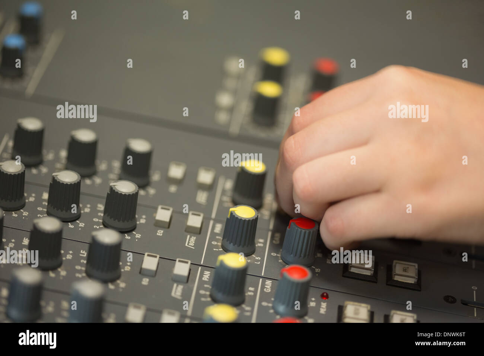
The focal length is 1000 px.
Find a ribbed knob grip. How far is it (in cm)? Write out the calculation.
Position in the image: (24, 295)
Opposite edges: (22, 322), (27, 267)
Size in the image = sqrt((27 - 22)^2 + (322 - 267)^2) = 55 px
True size ≈ 1.7 cm
Distance = focal length * true size / size in the image = 1000 * 1.7 / 55 = 30.9 cm
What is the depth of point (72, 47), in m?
0.447
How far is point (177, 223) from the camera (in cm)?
36.4
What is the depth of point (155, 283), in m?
0.334
